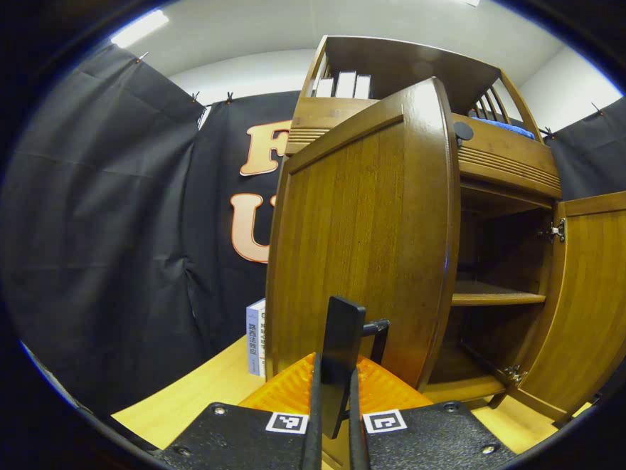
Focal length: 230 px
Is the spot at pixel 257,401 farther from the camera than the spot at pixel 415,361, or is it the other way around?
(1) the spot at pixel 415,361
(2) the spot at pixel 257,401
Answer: (1) the spot at pixel 415,361
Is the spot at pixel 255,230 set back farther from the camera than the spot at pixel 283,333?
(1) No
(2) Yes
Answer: (2) Yes
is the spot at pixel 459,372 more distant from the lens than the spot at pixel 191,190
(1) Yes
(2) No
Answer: (2) No
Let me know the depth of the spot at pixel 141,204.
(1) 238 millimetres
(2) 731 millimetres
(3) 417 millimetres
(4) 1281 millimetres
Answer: (2) 731 millimetres
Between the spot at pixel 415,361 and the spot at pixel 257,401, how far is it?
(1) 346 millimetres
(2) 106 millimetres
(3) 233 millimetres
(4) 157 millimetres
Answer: (2) 106 millimetres
